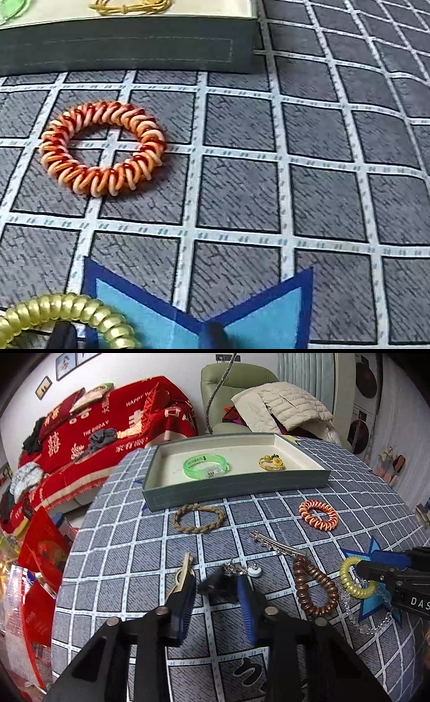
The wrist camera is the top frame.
Input: From this vantage point, how far off is the checked table at pixel x=401, y=216? In cm, please. Round it.
Output: 17 centimeters
Input: Does the camera see the spot at x=292, y=306 from a shorter distance than the spot at x=197, y=152? Yes or no?
Output: yes
Input: I need the actual distance from the checked table at pixel x=401, y=216 to the spot at x=292, y=306, not the on-screen one. In cm, please. Round it.
Output: 7 centimeters
Input: I want to know how far the spot at x=313, y=31 is from the camera. In cm, please. Round it.
Output: 26 centimeters
Input: Please report the distance between the lens and the spot at x=170, y=253. In cm, please. Round it.
Output: 14 centimeters
Input: Can you see whether the spot at x=72, y=227 or the spot at x=195, y=34 is farther from the camera?
Output: the spot at x=195, y=34
